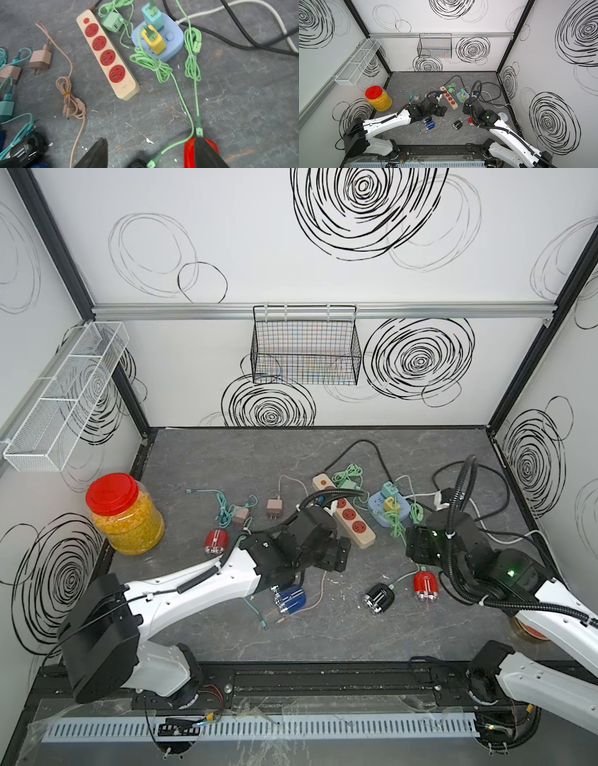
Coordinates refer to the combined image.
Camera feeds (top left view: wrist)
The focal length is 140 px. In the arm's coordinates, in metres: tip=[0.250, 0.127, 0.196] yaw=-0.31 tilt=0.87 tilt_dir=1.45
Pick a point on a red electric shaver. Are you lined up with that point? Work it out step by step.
Red electric shaver: at (189, 159)
Where the gripper would land if lowered vertically: (172, 134)
Gap right in the picture ≈ 0.027 m
Gap up in the picture ≈ -0.033 m
Picture right, in the arm's axes = (cos(yaw), sin(yaw)) = (cos(-0.31), sin(-0.31)) = (0.952, -0.305)
Picture up, in the arm's axes = (-sin(yaw), cos(yaw)) = (0.305, 0.952)
Move = gap right × picture right + gap up × picture up = 0.027 × (0.952, -0.305) + (-0.033) × (0.305, 0.952) = (0.016, -0.040) m
Goal = tip + move = (0.250, 0.127) + (0.016, -0.040) = (0.266, 0.087) m
Distance to move = √(0.016² + (-0.040)²) = 0.043 m
Lined up (within 0.02 m)? 0.043 ≥ 0.02, so no
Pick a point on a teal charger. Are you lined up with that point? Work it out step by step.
Teal charger: at (150, 17)
Where the gripper would land if lowered vertically: (172, 134)
Gap right in the picture ≈ -0.027 m
Gap up in the picture ≈ 0.191 m
Picture right, in the arm's axes = (cos(yaw), sin(yaw)) = (cos(-0.31), sin(-0.31)) = (0.952, -0.305)
Picture up, in the arm's axes = (-sin(yaw), cos(yaw)) = (0.305, 0.952)
Move = gap right × picture right + gap up × picture up = -0.027 × (0.952, -0.305) + 0.191 × (0.305, 0.952) = (0.033, 0.190) m
Goal = tip + move = (0.250, 0.127) + (0.033, 0.190) = (0.283, 0.317) m
Distance to move = √(0.033² + 0.190²) = 0.193 m
Lined up (within 0.02 m)? 0.193 ≥ 0.02, so no
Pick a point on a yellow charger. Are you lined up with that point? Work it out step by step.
Yellow charger: at (154, 40)
Where the gripper would land if lowered vertically: (172, 134)
Gap right in the picture ≈ -0.019 m
Gap up in the picture ≈ 0.143 m
Picture right, in the arm's axes = (cos(yaw), sin(yaw)) = (cos(-0.31), sin(-0.31)) = (0.952, -0.305)
Picture up, in the arm's axes = (-sin(yaw), cos(yaw)) = (0.305, 0.952)
Move = gap right × picture right + gap up × picture up = -0.019 × (0.952, -0.305) + 0.143 × (0.305, 0.952) = (0.026, 0.142) m
Goal = tip + move = (0.250, 0.127) + (0.026, 0.142) = (0.276, 0.269) m
Distance to move = √(0.026² + 0.142²) = 0.144 m
Lined up (within 0.02 m)? 0.144 ≥ 0.02, so no
